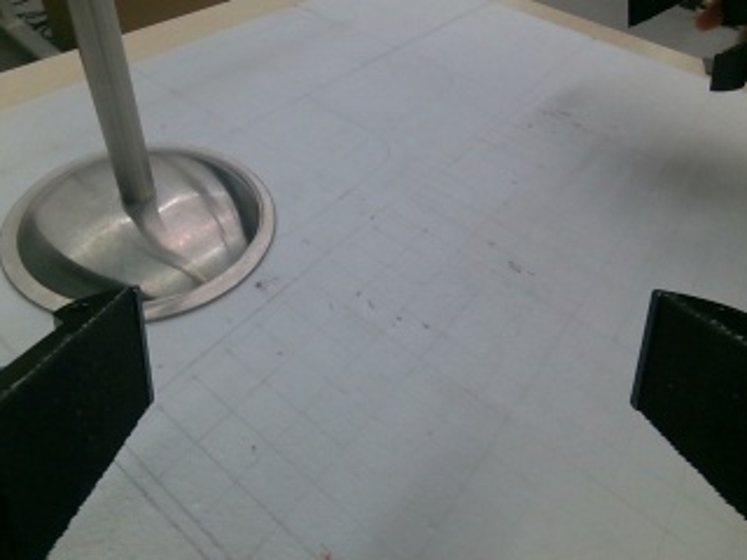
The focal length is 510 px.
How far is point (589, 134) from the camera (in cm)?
40.5
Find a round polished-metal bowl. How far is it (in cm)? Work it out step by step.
Position in the image: (80, 250)
Opposite edges: (1, 233), (271, 233)
Span in the image = 271 - 1 = 270 px
Physical span: about 14.5 cm
Depth = focal length * physical span / span in the image = 510 * 14.5 / 270 = 27.4 cm
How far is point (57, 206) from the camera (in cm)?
28.4
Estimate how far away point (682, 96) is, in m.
0.468
